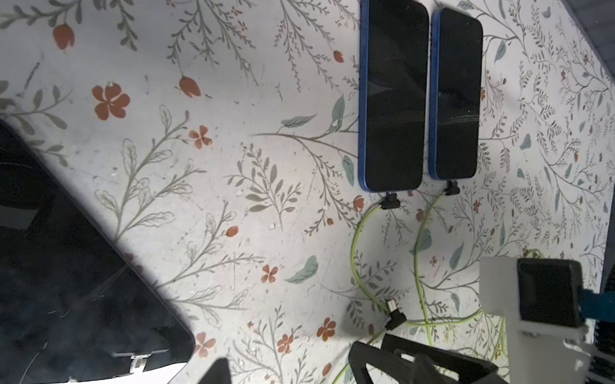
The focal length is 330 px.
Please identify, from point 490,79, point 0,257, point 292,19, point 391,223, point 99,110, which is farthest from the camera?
point 490,79

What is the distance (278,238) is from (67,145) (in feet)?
0.40

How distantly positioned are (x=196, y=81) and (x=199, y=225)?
76 mm

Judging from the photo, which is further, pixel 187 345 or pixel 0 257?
pixel 187 345

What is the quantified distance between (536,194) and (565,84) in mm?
168

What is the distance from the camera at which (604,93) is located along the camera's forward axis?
554mm

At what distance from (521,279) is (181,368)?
0.19 meters

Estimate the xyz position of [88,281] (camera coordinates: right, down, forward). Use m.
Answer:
(-0.102, 0.039, 0.156)

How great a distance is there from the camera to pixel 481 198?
1.165 feet

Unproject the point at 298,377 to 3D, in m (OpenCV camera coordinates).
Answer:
(-0.006, 0.123, 0.234)

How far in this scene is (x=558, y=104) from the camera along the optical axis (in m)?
0.45

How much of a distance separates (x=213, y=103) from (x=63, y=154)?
75mm

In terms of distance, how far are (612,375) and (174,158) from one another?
0.24 meters

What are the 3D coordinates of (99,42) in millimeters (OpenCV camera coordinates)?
(-99, -67, 159)

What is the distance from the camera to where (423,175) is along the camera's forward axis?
298 millimetres

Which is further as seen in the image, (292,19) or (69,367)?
(292,19)

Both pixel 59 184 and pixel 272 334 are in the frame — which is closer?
pixel 59 184

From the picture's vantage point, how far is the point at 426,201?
0.30 meters

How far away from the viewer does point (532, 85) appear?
1.331 feet

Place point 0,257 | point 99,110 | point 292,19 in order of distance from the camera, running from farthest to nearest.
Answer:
point 292,19, point 99,110, point 0,257

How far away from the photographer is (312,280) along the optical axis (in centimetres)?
23.6

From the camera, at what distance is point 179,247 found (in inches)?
7.26

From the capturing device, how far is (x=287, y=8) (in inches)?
8.33
